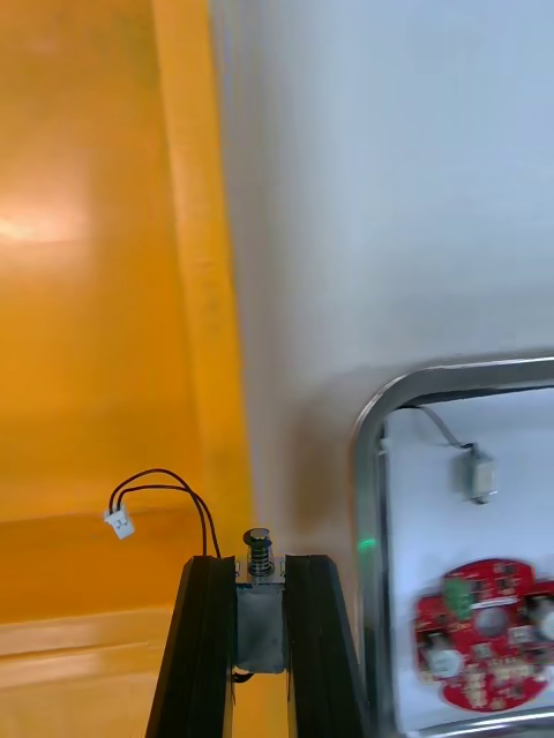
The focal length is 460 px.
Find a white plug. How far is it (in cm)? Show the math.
Location: (121, 524)
Edge pixels: (114, 512), (125, 537)
Span in pixels = √((125 − 114)² + (537 − 512)²) = 27 px
Real span ≈ 1.4 cm
Depth = focal length × real span ÷ span in pixels = 460 × 1.4 ÷ 27 = 23.9 cm
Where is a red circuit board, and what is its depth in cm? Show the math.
Location: (510, 662)
Edge pixels: (484, 560), (484, 712)
Span in pixels = 712 − 560 = 152 px
Real span ≈ 9.0 cm
Depth = focal length × real span ÷ span in pixels = 460 × 9.0 ÷ 152 = 27.2 cm
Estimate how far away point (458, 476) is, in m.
0.24
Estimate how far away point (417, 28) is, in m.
0.19
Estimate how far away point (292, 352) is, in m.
0.22
